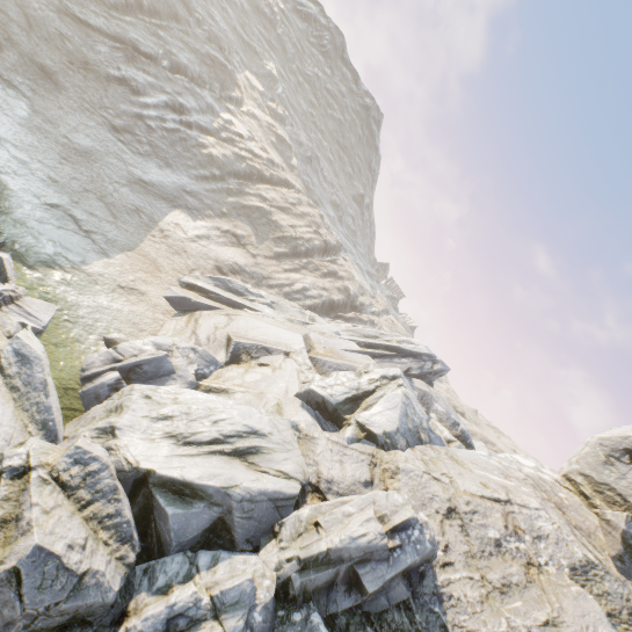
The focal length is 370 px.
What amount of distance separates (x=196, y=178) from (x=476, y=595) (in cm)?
3132

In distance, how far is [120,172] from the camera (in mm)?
23999

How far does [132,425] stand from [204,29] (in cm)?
5035

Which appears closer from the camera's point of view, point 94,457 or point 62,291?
point 94,457

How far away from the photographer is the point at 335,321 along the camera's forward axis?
1305 inches

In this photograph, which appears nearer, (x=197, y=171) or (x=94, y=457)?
(x=94, y=457)

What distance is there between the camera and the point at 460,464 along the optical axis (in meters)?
14.4

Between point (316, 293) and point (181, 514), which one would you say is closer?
point (181, 514)

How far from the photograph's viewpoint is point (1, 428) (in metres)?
8.94

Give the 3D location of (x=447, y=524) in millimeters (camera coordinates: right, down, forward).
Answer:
(4016, 6378, 11195)

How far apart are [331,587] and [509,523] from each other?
259 inches

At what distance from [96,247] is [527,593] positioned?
2154 cm

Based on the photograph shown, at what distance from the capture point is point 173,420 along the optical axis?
10.9 metres

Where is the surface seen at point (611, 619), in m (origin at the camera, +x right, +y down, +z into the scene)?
(7.96, 8.18, 9.70)

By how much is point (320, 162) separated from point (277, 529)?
67.7 m

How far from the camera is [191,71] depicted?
36.9 meters

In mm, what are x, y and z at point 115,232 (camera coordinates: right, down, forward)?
(-10889, -4543, 20594)

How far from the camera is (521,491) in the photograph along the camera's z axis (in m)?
13.5

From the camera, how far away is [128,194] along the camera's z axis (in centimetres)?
2350

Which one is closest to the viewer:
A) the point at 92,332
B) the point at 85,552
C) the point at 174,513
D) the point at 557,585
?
the point at 85,552

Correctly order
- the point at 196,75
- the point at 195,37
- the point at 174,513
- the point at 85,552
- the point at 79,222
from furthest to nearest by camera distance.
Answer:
the point at 195,37 > the point at 196,75 > the point at 79,222 > the point at 174,513 > the point at 85,552

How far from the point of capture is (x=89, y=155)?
22.5 metres

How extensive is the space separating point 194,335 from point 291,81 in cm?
7189
